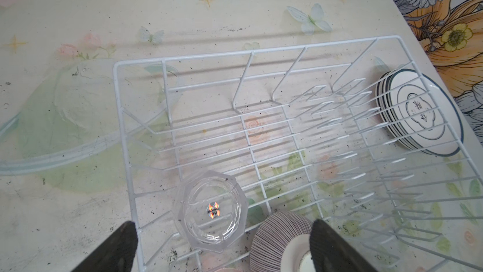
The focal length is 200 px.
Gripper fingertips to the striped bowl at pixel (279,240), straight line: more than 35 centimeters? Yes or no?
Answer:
no
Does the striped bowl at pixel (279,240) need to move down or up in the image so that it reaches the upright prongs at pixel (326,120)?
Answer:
up
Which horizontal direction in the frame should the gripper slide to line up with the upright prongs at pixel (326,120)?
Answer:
right
